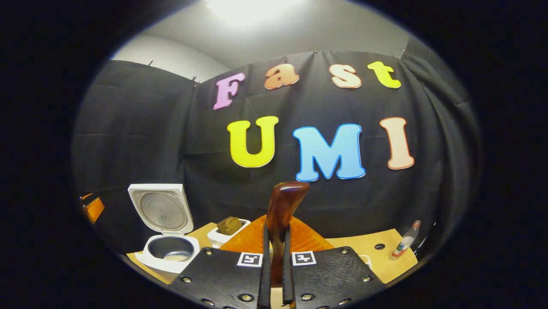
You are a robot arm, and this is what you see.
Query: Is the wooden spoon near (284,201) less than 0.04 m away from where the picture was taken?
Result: No.
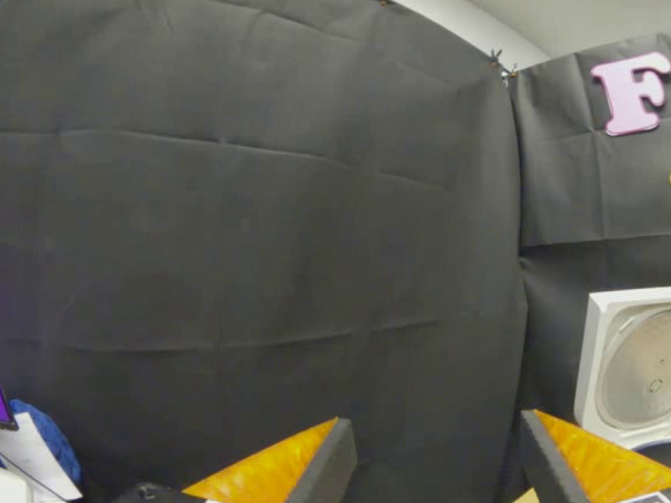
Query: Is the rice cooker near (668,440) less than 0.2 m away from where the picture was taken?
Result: No.
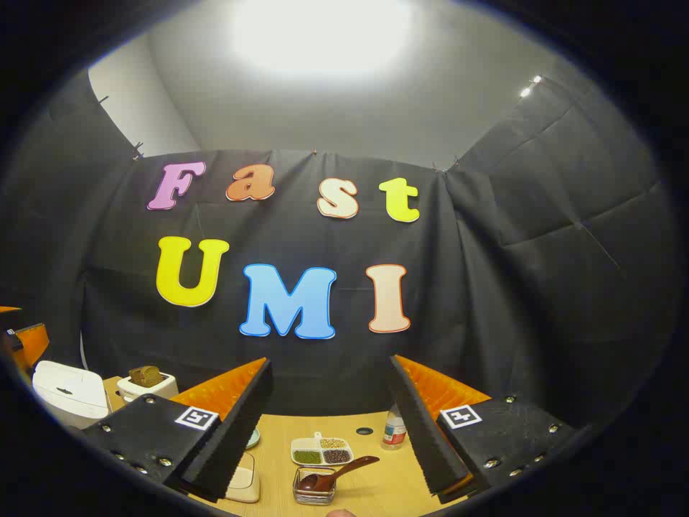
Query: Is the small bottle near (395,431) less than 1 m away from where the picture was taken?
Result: Yes.
